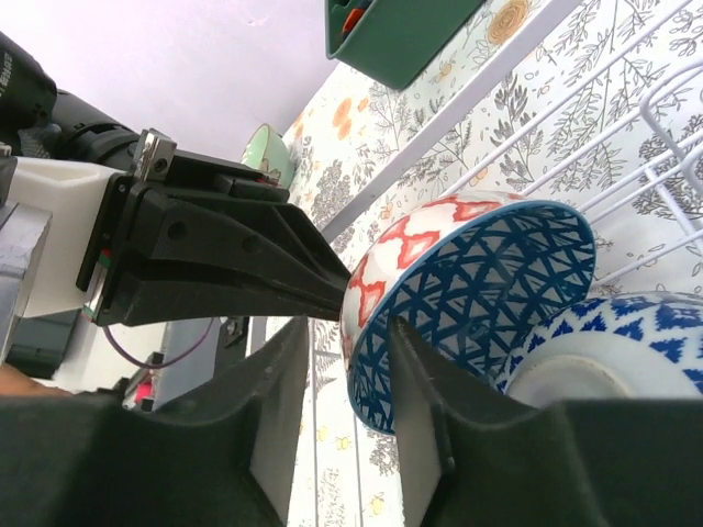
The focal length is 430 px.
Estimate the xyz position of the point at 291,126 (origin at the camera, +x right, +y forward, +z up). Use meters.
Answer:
(-0.103, 0.735, 0.241)

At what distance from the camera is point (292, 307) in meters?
0.203

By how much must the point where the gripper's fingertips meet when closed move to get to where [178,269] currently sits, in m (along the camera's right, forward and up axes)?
(-0.069, 0.025, 0.019)

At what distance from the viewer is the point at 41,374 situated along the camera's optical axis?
2.050 metres

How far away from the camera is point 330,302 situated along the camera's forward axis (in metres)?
0.207

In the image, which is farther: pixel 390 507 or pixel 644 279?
pixel 390 507

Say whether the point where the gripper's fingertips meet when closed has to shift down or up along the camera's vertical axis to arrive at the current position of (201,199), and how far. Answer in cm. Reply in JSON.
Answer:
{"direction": "up", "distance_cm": 4.7}

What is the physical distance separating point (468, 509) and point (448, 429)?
0.46 inches

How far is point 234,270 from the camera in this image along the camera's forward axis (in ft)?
0.613

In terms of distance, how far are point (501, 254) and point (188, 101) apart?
0.725 meters

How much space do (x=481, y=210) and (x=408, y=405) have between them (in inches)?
2.70

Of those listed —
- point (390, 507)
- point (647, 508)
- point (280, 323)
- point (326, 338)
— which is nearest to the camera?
point (647, 508)

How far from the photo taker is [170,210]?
0.152 metres

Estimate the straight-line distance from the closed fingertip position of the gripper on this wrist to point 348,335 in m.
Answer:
0.010

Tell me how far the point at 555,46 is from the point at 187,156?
0.858 feet

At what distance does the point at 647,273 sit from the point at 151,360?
1.051 meters

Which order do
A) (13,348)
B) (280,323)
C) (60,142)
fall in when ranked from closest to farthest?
(60,142)
(280,323)
(13,348)

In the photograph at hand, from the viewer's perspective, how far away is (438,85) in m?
0.401

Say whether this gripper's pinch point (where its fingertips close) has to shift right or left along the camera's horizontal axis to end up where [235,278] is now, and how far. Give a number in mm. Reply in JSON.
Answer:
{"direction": "left", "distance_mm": 50}

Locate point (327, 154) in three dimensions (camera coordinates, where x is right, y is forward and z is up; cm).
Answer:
(-3.2, 56.5, 14.9)

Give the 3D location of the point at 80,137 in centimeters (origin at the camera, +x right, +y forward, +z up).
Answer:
(-12.6, 19.9, 6.1)

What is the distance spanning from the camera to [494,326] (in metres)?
0.203

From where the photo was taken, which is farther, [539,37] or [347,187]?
[347,187]

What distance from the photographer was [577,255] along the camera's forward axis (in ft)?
0.578

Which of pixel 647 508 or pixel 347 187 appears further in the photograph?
pixel 347 187

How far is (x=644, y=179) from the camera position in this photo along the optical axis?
21.8 cm

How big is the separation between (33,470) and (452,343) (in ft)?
0.611
